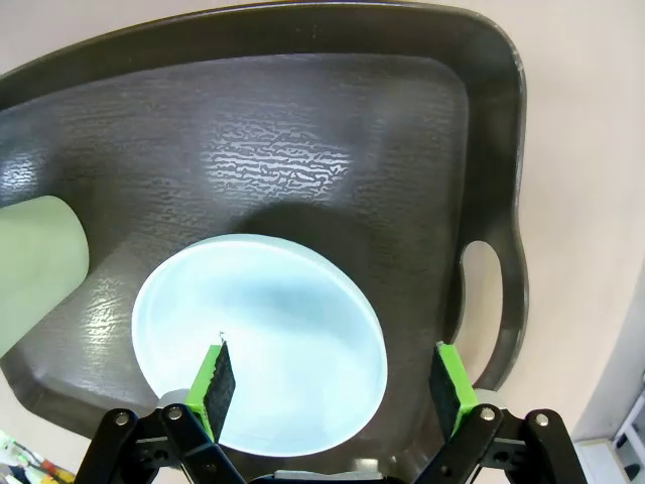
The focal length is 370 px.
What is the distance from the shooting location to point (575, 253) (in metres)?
0.17

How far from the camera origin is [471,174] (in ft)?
0.52

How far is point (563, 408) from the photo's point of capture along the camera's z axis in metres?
0.21

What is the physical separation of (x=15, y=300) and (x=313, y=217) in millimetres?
155

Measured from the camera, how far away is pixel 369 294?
188 millimetres

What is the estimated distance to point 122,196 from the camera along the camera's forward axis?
180mm

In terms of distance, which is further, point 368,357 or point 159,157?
point 159,157

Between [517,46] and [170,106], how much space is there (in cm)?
17.0

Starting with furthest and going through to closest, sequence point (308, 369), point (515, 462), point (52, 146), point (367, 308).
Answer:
point (52, 146)
point (308, 369)
point (367, 308)
point (515, 462)

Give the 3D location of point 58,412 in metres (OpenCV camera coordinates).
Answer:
(-0.245, 0.148, 0.246)

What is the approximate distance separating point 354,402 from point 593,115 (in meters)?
0.18

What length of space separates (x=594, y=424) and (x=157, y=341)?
1996 mm

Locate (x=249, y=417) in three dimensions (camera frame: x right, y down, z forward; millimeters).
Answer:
(-38, 82, 164)

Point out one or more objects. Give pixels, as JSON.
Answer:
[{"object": "light blue bowl", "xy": [263, 334]}]

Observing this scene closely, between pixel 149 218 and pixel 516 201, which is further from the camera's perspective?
pixel 149 218

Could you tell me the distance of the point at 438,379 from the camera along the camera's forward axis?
0.12 metres

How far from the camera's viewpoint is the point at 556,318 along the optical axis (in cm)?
18.7

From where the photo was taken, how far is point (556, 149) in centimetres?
15.5
